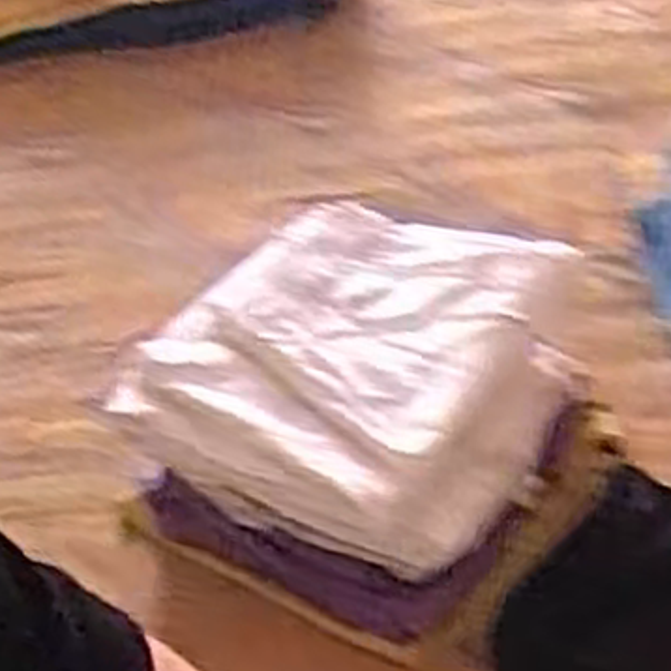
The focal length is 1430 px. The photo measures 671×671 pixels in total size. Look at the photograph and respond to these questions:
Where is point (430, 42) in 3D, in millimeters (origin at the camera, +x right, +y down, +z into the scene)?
(115, -356, 1736)

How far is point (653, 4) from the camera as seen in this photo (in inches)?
67.21

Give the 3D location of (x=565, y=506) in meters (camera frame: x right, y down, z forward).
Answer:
(0.183, 0.136, 1.131)

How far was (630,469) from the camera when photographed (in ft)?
3.78

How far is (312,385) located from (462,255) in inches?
7.13

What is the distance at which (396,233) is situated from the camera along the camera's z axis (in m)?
1.20

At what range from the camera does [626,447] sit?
1.17 meters

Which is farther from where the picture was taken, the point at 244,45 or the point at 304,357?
the point at 244,45

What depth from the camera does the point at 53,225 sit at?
149.3 cm

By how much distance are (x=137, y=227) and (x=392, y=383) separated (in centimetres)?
52.9

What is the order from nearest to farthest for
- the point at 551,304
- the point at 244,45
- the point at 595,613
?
1. the point at 595,613
2. the point at 551,304
3. the point at 244,45

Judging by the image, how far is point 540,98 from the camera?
1.62 m

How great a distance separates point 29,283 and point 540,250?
22.08 inches

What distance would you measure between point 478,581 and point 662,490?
0.18 m

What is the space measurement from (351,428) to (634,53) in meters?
0.77

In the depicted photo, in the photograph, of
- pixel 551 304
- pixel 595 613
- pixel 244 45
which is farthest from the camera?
pixel 244 45

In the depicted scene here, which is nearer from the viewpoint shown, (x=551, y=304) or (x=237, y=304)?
(x=237, y=304)

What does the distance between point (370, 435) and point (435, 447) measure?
51 millimetres

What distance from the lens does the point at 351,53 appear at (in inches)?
68.25

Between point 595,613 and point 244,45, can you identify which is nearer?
point 595,613

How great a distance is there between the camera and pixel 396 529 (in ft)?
3.29

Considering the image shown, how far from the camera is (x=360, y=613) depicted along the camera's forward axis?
1.07 metres

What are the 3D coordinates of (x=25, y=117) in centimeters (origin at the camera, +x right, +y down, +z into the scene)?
(-35.8, -25.3, 167.1)
